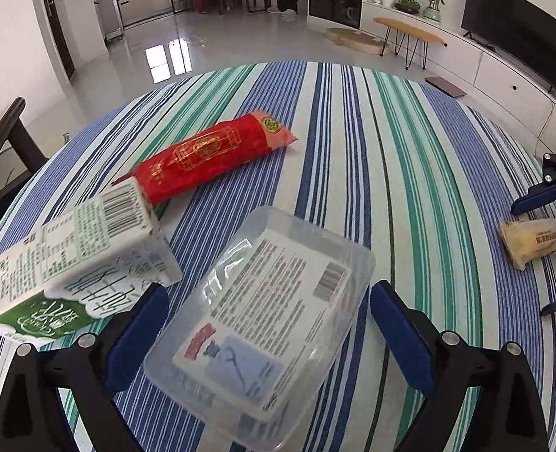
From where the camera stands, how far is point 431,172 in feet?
0.572

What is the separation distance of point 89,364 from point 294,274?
0.254 ft

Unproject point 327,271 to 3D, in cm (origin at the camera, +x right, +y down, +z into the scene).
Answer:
(1.9, 1.7, 9.7)

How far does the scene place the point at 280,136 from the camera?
0.560 ft

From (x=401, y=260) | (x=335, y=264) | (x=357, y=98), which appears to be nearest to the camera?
(x=335, y=264)

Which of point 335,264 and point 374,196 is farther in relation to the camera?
point 374,196

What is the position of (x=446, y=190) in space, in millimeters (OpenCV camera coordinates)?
(127, -26, 164)

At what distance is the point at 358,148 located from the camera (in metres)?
0.189

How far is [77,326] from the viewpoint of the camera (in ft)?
0.341

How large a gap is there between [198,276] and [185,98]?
211 millimetres

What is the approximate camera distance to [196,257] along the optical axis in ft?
0.449

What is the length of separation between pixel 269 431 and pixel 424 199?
0.538 feet

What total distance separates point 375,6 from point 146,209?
8.435 ft

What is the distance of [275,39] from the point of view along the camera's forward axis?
1.830 m

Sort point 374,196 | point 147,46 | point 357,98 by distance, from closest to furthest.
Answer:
point 374,196
point 357,98
point 147,46

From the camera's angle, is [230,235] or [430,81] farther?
[430,81]

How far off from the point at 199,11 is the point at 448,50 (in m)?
3.905

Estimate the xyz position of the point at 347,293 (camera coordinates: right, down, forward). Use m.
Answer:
(0.026, 0.025, 0.092)

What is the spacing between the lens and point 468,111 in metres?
0.242

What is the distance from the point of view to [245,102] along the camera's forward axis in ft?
0.764

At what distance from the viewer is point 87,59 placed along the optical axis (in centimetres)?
208.6

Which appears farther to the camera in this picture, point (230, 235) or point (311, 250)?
point (230, 235)

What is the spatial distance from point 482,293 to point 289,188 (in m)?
0.143
